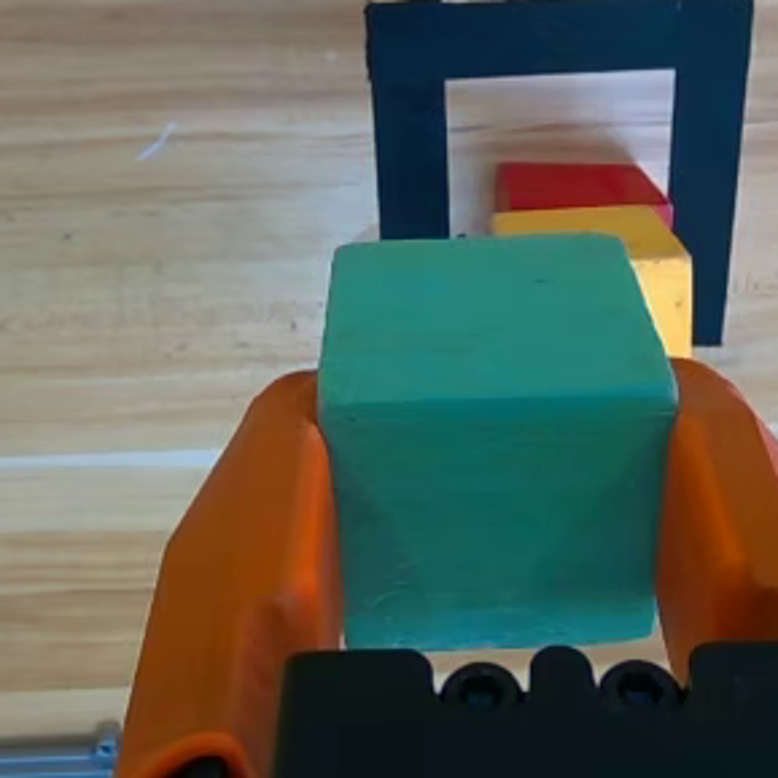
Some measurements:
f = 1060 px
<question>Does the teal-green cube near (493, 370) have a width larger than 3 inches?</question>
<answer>No.</answer>
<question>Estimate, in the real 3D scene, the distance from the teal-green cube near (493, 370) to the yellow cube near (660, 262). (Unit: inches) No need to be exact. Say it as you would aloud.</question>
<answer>Four inches.</answer>
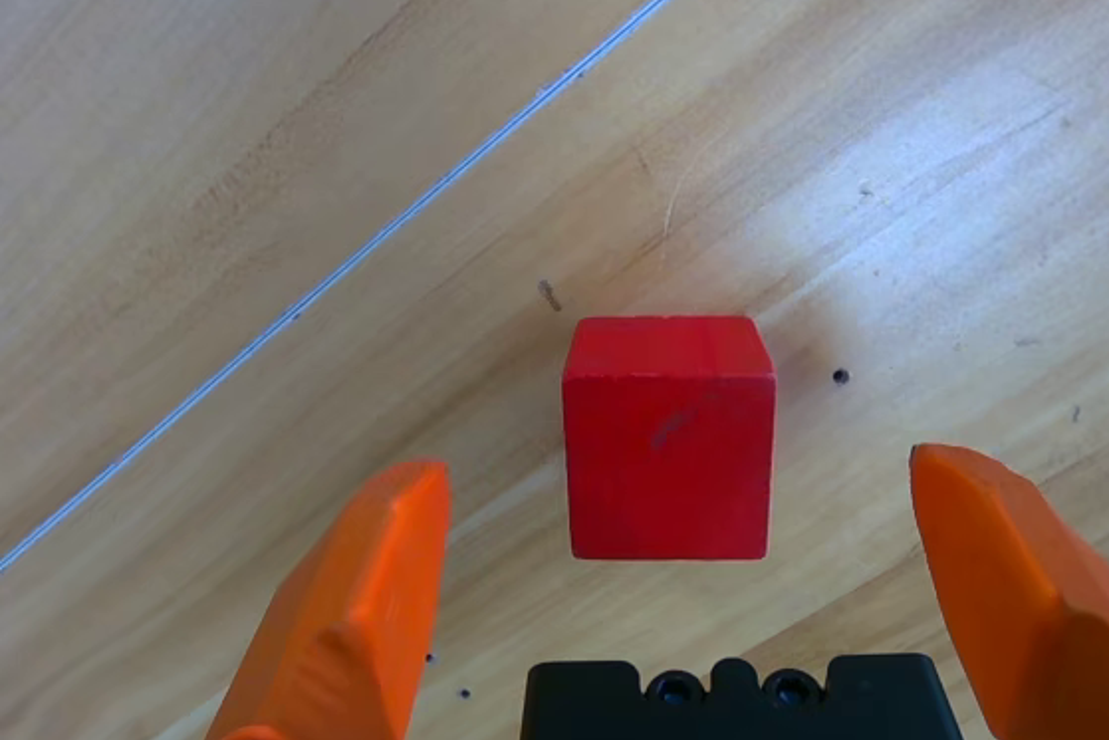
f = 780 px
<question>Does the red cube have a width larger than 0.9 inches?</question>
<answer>Yes.</answer>
